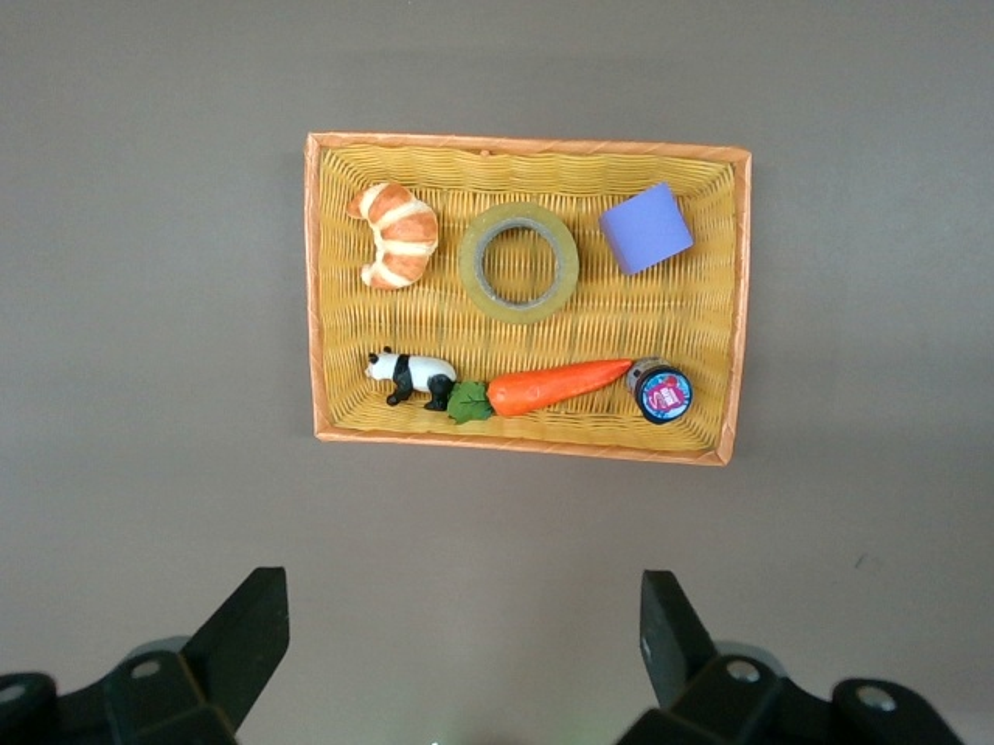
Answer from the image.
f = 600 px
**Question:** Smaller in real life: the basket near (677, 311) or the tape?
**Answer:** The tape.

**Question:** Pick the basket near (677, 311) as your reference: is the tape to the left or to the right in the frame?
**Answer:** Left.

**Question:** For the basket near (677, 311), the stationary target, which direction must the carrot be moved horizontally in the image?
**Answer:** Right.

